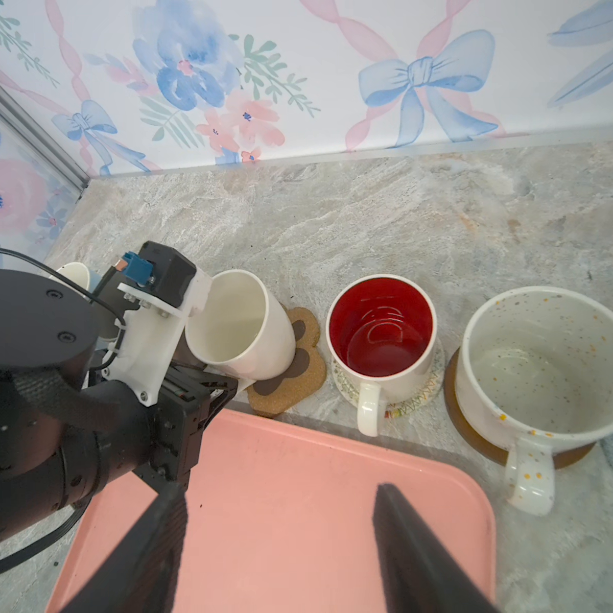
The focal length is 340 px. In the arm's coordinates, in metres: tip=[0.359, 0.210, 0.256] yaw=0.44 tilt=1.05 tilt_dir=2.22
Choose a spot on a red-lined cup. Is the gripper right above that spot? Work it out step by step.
Red-lined cup: at (379, 328)
Where the gripper would land: (372, 520)
Gap right in the picture ≈ 0.032 m
Gap up in the picture ≈ 0.150 m
Picture right, in the arm's axes = (cos(yaw), sin(yaw)) = (cos(0.44), sin(0.44)) = (0.905, 0.426)
Picture up, in the arm's axes = (-sin(yaw), cos(yaw)) = (-0.426, 0.905)
Move = gap right * picture right + gap up * picture up = 0.032 * (0.905, 0.426) + 0.150 * (-0.426, 0.905) = (-0.035, 0.149) m
Target = tip + move = (0.359, 0.210) + (-0.035, 0.149) = (0.324, 0.359) m
Distance to move = sqrt((-0.035)^2 + 0.149^2) = 0.153 m
Lined up (within 0.02 m)? 0.153 >= 0.02, so no
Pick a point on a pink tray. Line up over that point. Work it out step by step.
Pink tray: at (345, 451)
Where the gripper would land: (372, 520)
Gap right in the picture ≈ -0.017 m
Gap up in the picture ≈ 0.052 m
Picture right, in the arm's axes = (cos(yaw), sin(yaw)) = (cos(0.44), sin(0.44)) = (0.905, 0.426)
Picture up, in the arm's axes = (-sin(yaw), cos(yaw)) = (-0.426, 0.905)
Move = gap right * picture right + gap up * picture up = -0.017 * (0.905, 0.426) + 0.052 * (-0.426, 0.905) = (-0.038, 0.040) m
Target = tip + move = (0.359, 0.210) + (-0.038, 0.040) = (0.321, 0.250) m
Distance to move = sqrt((-0.038)^2 + 0.040^2) = 0.055 m
Lined up to begin with (within 0.02 m)? 0.055 >= 0.02, so no
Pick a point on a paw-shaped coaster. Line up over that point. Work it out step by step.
Paw-shaped coaster: at (305, 366)
Where the gripper would land: (372, 520)
Gap right in the picture ≈ -0.050 m
Gap up in the picture ≈ 0.133 m
Picture right, in the arm's axes = (cos(yaw), sin(yaw)) = (cos(0.44), sin(0.44)) = (0.905, 0.426)
Picture up, in the arm's axes = (-sin(yaw), cos(yaw)) = (-0.426, 0.905)
Move = gap right * picture right + gap up * picture up = -0.050 * (0.905, 0.426) + 0.133 * (-0.426, 0.905) = (-0.102, 0.099) m
Target = tip + move = (0.359, 0.210) + (-0.102, 0.099) = (0.257, 0.309) m
Distance to move = sqrt((-0.102)^2 + 0.099^2) = 0.142 m
Lined up to begin with (within 0.02 m)? 0.142 >= 0.02, so no
